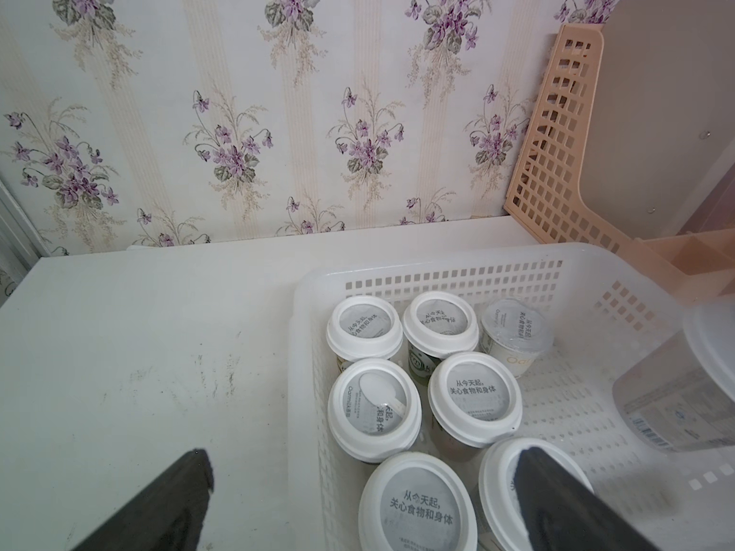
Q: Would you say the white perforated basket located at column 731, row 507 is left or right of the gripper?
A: Right, no doubt.
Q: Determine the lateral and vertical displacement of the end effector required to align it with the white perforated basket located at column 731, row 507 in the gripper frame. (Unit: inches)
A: You'd move 11.2 inches to the right and 6.7 inches down.
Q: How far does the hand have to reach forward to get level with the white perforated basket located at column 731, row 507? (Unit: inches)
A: Approximately 3.3 inches.
